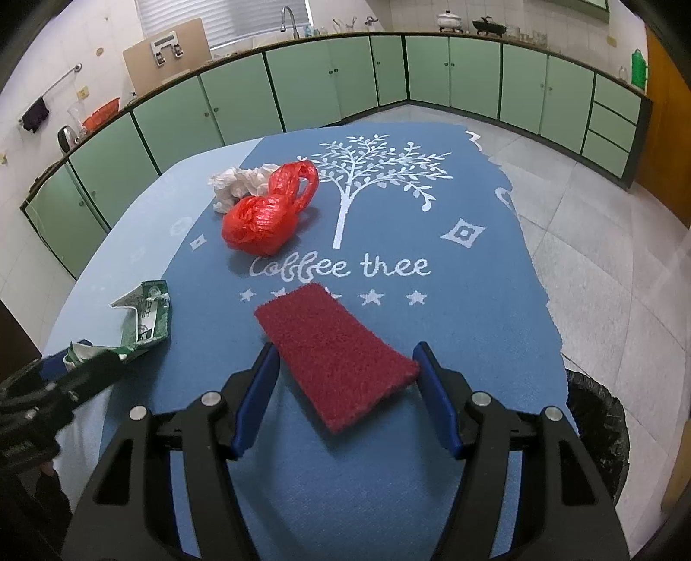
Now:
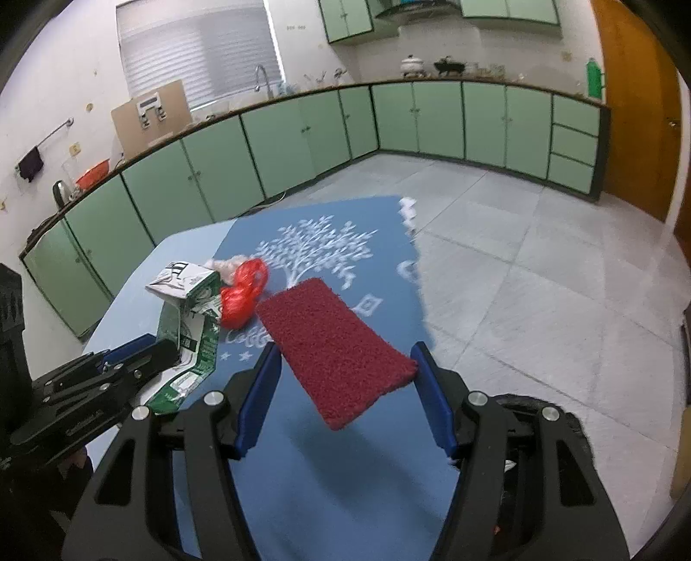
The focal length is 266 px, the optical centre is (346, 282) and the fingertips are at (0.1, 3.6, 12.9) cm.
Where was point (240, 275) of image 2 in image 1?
[277, 180]
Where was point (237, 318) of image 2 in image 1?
[271, 238]
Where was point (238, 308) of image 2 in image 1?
[273, 223]
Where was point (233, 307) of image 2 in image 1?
[265, 221]
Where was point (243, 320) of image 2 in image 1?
[278, 242]
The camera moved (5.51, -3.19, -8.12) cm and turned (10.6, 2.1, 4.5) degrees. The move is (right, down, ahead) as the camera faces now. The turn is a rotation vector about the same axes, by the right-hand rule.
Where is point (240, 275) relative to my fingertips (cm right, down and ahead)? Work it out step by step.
Match in image 1: (277, 180)
Lens distortion: too large to triangulate
Depth ≈ 29.0 cm
Right of the camera ≈ -12.3 cm
Down from the camera ≈ -0.8 cm
From the fingertips = (right, down, depth) - fingertips = (-12.3, -0.8, 29.0) - (0.1, 3.6, 12.9) = (-12.4, -4.4, 16.1) cm
If I closed now, would that point be between the fingertips? no
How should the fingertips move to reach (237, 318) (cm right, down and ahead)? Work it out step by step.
Match in image 1: (271, 238)
Lens distortion: too large to triangulate
Depth ≈ 26.5 cm
Right of the camera ≈ -11.7 cm
Down from the camera ≈ 3.9 cm
From the fingertips = (right, down, depth) - fingertips = (-11.7, 3.9, 26.5) - (0.1, 3.6, 12.9) = (-11.8, 0.3, 13.6) cm
If I closed now, would that point be between the fingertips? no
